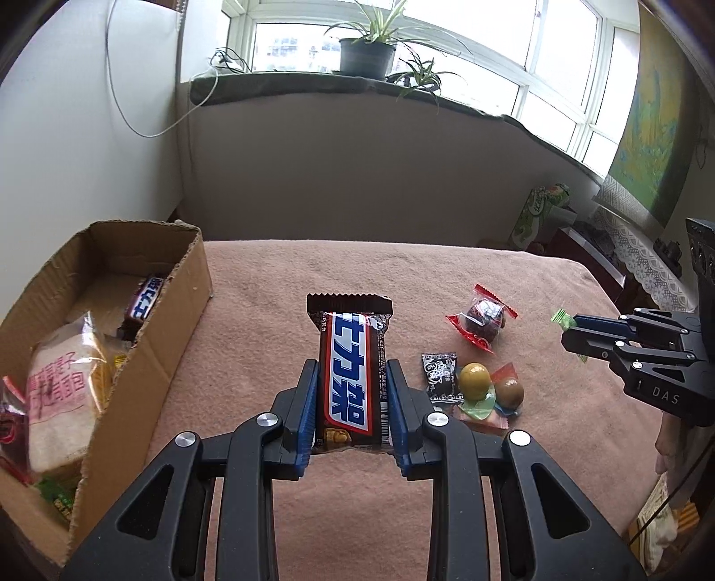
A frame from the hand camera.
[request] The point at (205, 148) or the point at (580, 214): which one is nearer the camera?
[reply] point at (205, 148)
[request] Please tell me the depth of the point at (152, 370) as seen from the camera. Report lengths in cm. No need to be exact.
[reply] 13
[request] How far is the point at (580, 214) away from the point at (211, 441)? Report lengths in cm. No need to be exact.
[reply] 140
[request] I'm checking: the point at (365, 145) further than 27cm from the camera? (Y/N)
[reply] Y.
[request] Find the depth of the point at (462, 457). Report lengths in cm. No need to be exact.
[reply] 6
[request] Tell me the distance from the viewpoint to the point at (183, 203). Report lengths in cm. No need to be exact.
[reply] 62
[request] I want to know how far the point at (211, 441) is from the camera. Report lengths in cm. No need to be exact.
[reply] 7
